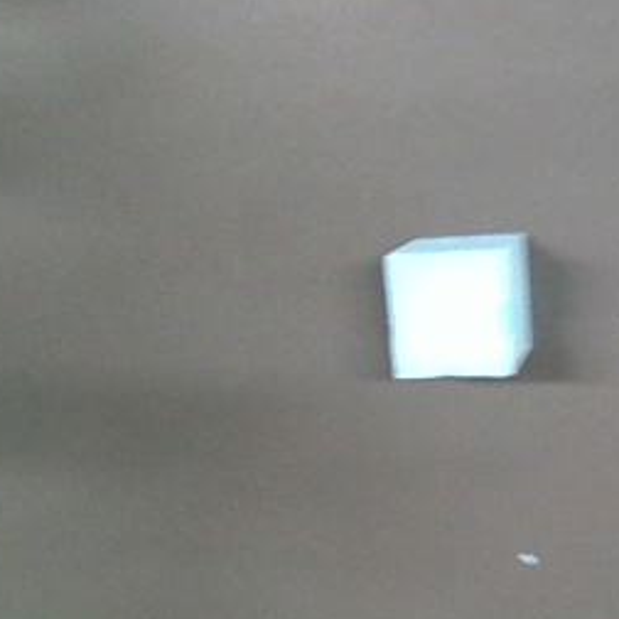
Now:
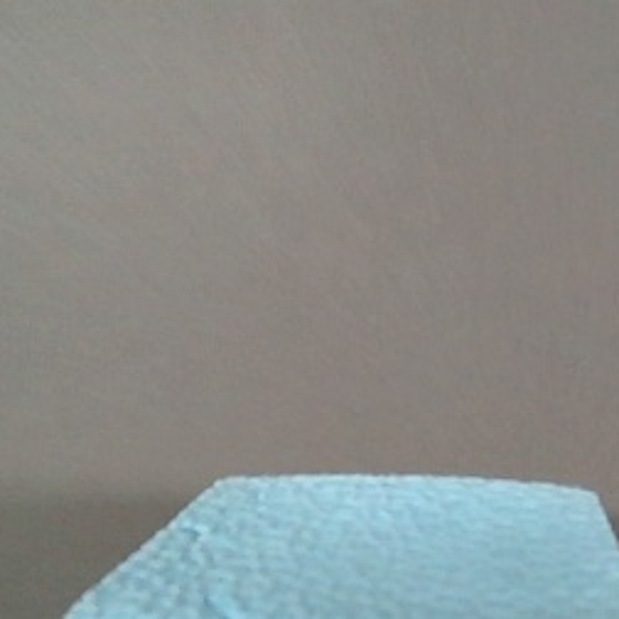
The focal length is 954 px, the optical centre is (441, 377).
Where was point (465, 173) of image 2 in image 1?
[422, 36]
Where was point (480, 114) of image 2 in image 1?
[428, 5]
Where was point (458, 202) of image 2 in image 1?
[420, 51]
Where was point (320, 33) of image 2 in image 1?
out of view
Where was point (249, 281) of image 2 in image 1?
[322, 96]
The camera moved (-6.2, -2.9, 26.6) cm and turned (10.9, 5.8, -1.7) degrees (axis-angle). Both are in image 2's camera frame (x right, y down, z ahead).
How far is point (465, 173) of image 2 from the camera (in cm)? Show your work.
Same point in image 1: (422, 36)
Lens distortion: small
Corrected for the turn = (422, 36) rotated by (-10.9, -5.8, 1.7) degrees = (335, 227)
Parallax in x = 335 − 465 = -130 px
Pixels from centre = 335 − 441 = -106 px
Depth = (focal length × move right − pixels from centre × move ahead) / parallax = (954 × (-6.2) − (-106) × 26.6) / (-130) = (-5914.8 − (-2819.6)) / (-130) = -3095.2 / (-130) = 23.8 cm
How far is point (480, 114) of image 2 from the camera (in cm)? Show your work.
Same point in image 1: (428, 5)
Lens distortion: small
Corrected for the turn = (428, 5) rotated by (-10.9, -5.8, 1.7) degrees = (342, 199)
Parallax in x = 342 − 480 = -138 px
Pixels from centre = 342 − 441 = -99 px
Depth = (focal length × move right − pixels from centre × move ahead) / parallax = (954 × (-6.2) − (-99) × 26.6) / (-138) = (-5914.8 − (-2633.4)) / (-138) = -3281.4 / (-138) = 23.8 cm
